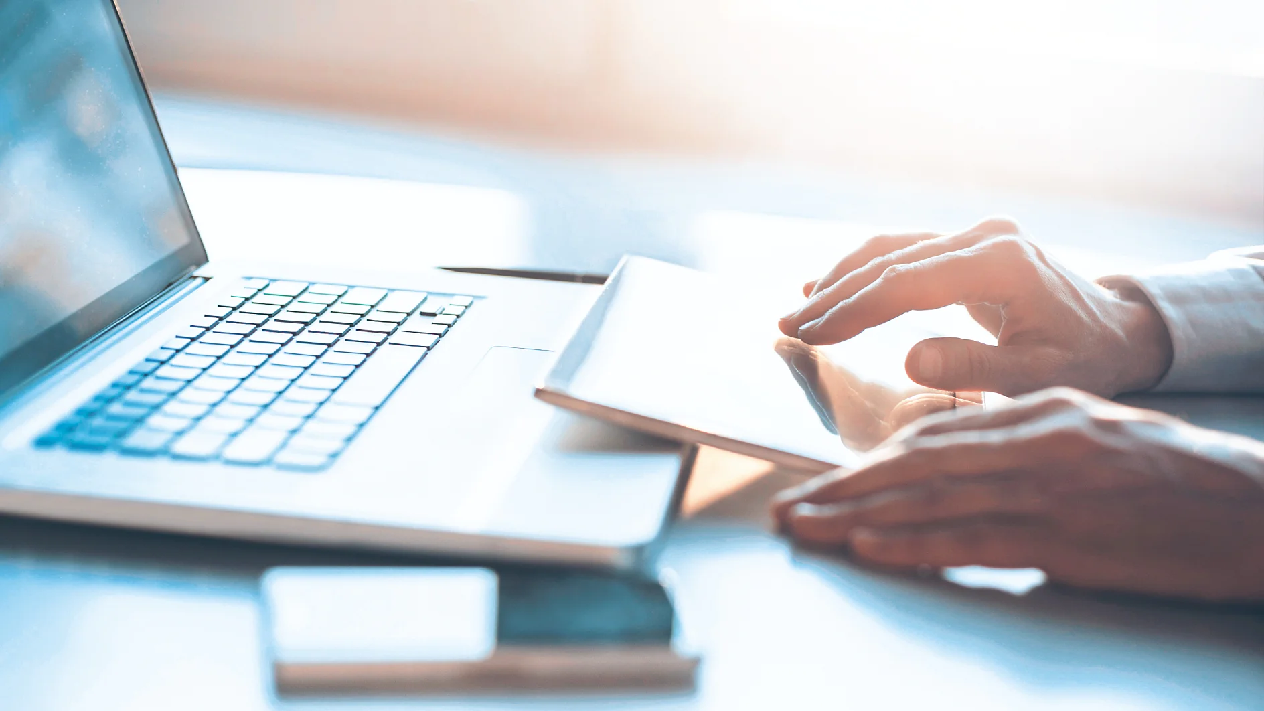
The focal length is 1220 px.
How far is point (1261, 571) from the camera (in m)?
0.419
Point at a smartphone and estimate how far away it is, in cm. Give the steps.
Location: (470, 631)
Edges: (266, 624), (698, 662)
Apparent size = sqrt((698 - 266)^2 + (662 - 624)^2) = 434 px
Physical size ≈ 13.2 cm
Distance = focal length * physical size / apparent size = 1220 * 13.2 / 434 = 37.1 cm
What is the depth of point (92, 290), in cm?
53.4
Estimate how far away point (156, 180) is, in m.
0.606
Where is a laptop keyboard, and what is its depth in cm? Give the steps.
Location: (267, 377)
Edges: (39, 446), (472, 301)
Apparent size = sqrt((472 - 39)^2 + (446 - 301)^2) = 457 px
Physical size ≈ 18.2 cm
Distance = focal length * physical size / apparent size = 1220 * 18.2 / 457 = 48.6 cm
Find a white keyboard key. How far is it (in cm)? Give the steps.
Location: (378, 376)
Edges: (338, 404), (422, 348)
Apparent size = sqrt((422 - 338)^2 + (404 - 348)^2) = 101 px
Physical size ≈ 4.1 cm
Distance = focal length * physical size / apparent size = 1220 * 4.1 / 101 = 49.5 cm
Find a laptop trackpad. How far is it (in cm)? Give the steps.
Location: (495, 429)
Edges: (465, 529), (519, 348)
Apparent size = sqrt((519 - 465)^2 + (529 - 348)^2) = 189 px
Physical size ≈ 7.2 cm
Distance = focal length * physical size / apparent size = 1220 * 7.2 / 189 = 46.5 cm
